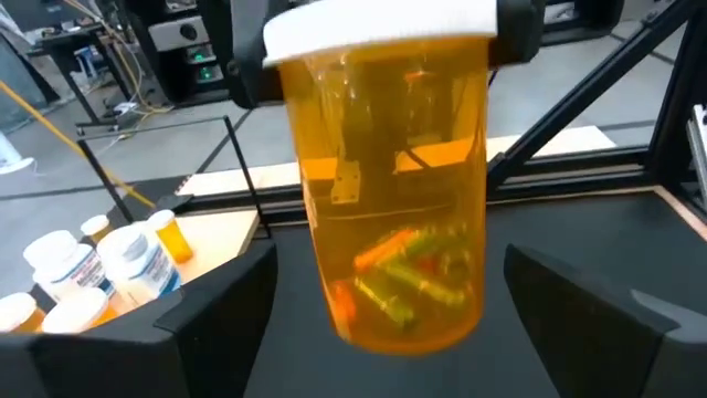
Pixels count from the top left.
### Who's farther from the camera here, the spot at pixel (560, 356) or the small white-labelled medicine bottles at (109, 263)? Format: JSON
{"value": "small white-labelled medicine bottles at (109, 263)"}

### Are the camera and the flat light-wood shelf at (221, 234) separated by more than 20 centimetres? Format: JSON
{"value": true}

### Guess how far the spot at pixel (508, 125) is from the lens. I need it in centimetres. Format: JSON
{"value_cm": 232.3}

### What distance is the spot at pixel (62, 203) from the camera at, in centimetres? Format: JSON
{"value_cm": 260.3}

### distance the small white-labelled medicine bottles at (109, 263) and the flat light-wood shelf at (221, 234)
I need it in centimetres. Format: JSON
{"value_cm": 13.7}

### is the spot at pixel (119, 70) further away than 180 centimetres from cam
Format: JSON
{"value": true}

